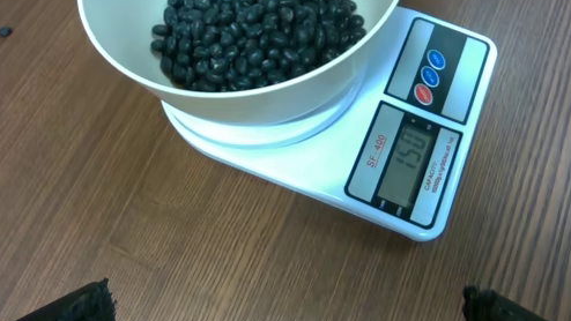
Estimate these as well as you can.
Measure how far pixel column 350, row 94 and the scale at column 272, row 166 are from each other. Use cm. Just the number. 6.6
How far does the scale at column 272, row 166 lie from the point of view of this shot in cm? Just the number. 23.4
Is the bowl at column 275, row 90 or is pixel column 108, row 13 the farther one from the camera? pixel column 108, row 13
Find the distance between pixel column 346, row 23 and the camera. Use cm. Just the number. 22.9
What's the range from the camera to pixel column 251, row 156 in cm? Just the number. 23.8
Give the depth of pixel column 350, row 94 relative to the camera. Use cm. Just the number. 23.3
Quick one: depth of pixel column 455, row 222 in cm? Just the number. 23.0
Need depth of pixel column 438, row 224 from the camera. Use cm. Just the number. 21.5
